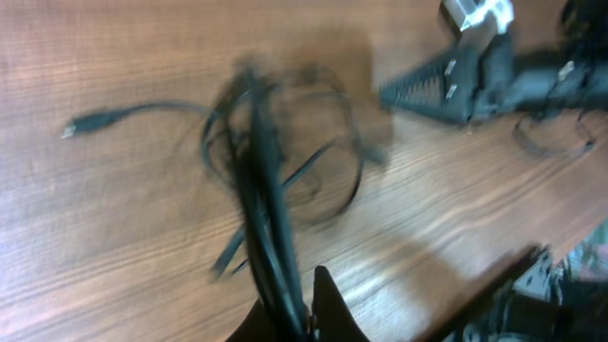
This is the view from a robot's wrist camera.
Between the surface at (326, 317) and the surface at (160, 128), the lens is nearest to the surface at (326, 317).
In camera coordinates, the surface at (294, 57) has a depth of 12 inches.
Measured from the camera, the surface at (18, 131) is 8 inches away.
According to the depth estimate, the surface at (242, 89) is 11 inches from the camera.
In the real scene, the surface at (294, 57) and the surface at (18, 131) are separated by 9 inches, point to point.
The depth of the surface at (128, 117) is 9 inches.
